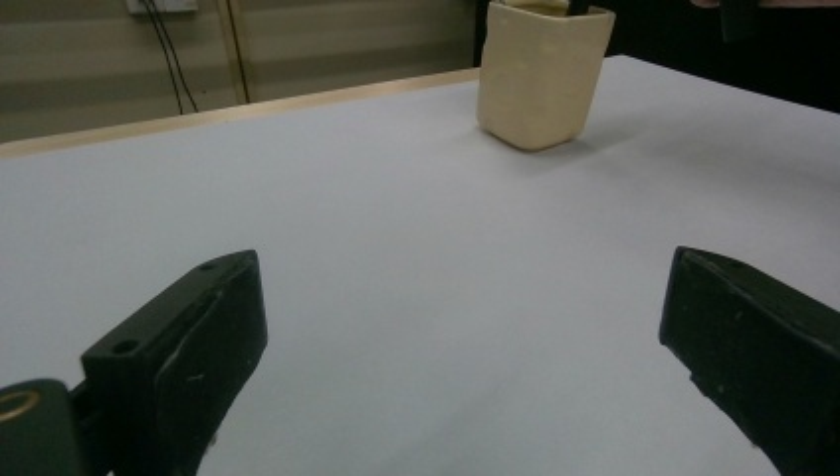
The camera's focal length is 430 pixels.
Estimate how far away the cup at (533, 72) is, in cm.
36.0
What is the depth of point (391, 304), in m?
0.227
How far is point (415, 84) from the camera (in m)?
0.579
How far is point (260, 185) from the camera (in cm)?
31.6
